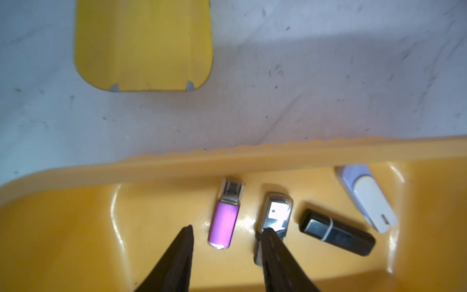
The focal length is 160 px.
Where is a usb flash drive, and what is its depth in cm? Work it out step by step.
Pixel: (227, 206)
Edges: (216, 248), (234, 178)
Apparent size = √((234 - 216)² + (248 - 178)²) = 72 px
True size ≈ 5.0 cm
Distance = focal length × true size / apparent size = 160 × 5.0 / 72 = 11.1 cm
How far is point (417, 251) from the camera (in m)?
0.126
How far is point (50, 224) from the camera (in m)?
0.083
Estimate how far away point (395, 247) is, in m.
0.129
